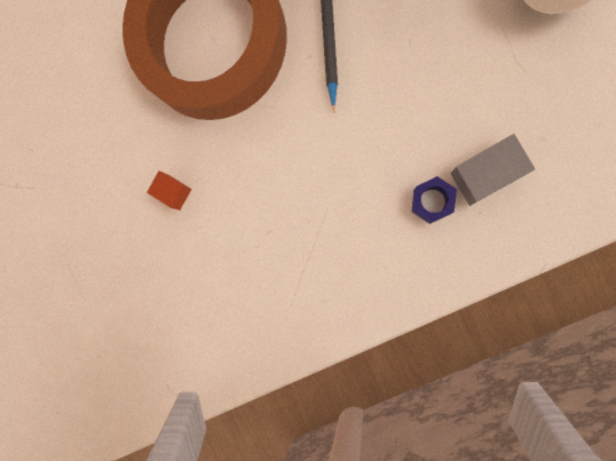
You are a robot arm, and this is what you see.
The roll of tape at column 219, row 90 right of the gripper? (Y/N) N
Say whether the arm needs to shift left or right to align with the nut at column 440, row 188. right
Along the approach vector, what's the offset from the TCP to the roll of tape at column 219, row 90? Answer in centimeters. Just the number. 20.7
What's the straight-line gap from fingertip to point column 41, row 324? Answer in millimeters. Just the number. 305
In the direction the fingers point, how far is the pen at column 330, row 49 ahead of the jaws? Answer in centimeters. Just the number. 22.4
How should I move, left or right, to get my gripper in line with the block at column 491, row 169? right
